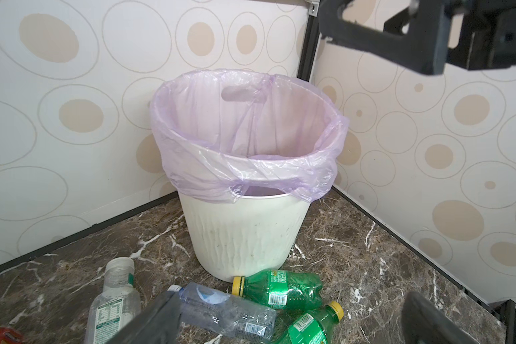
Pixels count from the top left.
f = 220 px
(1) If a sideways scanning beam hits the green bottle at 278,290 after the white-capped bottle at 112,309, is it travelling toward the right or left?
Solution: Right
(2) On a round trip from its current spot to the white-capped bottle at 112,309 and back, does the gripper's outbound leg head left in the camera view?
Solution: Yes
